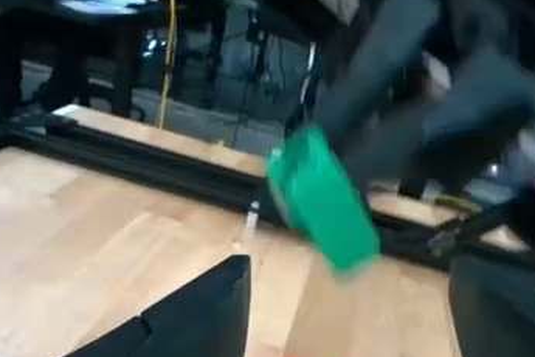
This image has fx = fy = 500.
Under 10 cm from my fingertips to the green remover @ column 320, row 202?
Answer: Yes
